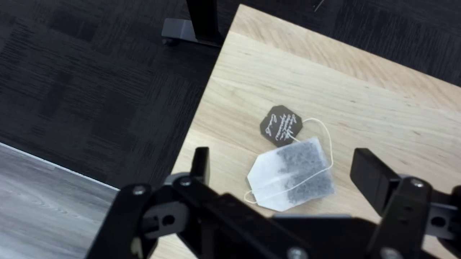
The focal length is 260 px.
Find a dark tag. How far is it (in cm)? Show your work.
Pixel: (281, 125)
Endpoints: (270, 141), (292, 111)
Size in the image = sqrt((292 - 270)**2 + (141 - 111)**2) = 37 px
Real size ~ 2.8 cm
Distance from the camera = focal length * real size / size in the image = 260 * 2.8 / 37 = 19.7 cm
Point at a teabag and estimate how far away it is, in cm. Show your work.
Pixel: (287, 164)
Endpoints: (251, 189), (328, 162)
Size in the image = sqrt((328 - 251)**2 + (189 - 162)**2) = 82 px
Real size ~ 5.9 cm
Distance from the camera = focal length * real size / size in the image = 260 * 5.9 / 82 = 18.7 cm
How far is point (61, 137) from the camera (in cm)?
103.3
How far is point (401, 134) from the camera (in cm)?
20.6
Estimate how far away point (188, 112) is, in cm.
105.9
